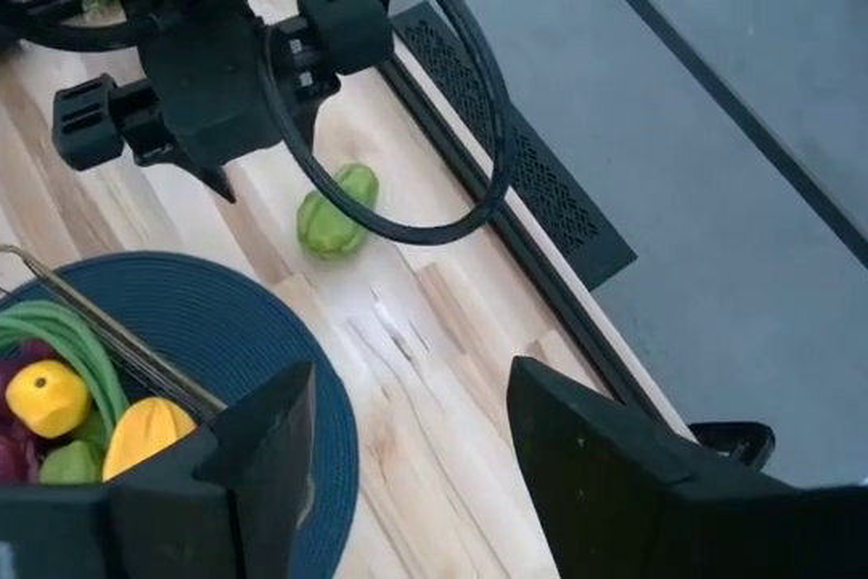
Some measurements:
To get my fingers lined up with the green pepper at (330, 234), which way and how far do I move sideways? left 4.1 centimeters
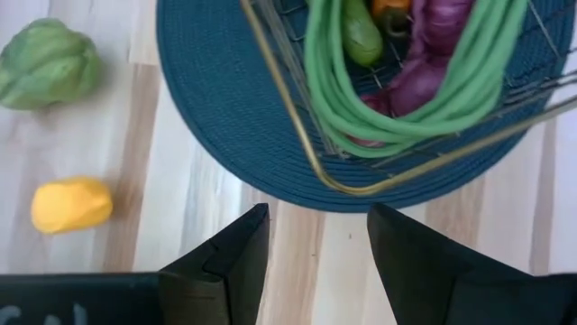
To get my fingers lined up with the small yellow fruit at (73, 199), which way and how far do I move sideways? left 19.4 centimeters
